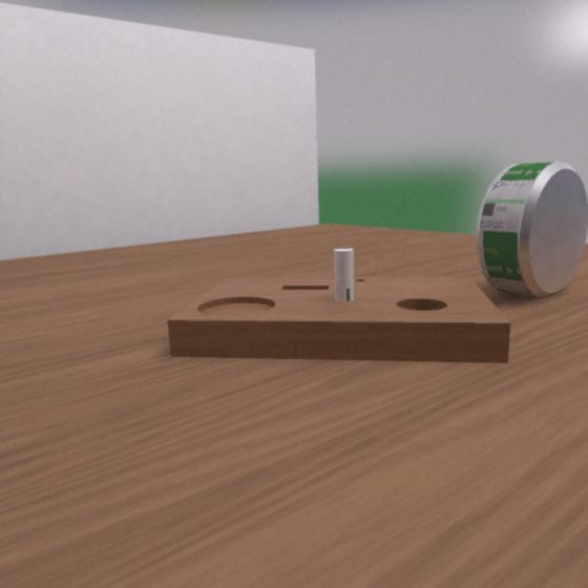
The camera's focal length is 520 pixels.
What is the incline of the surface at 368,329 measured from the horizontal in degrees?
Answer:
90
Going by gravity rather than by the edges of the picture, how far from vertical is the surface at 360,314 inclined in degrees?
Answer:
90
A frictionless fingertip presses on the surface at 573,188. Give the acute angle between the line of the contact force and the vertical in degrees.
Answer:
90
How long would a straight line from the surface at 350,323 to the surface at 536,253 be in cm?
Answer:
15
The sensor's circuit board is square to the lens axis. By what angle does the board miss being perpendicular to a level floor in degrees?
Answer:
13
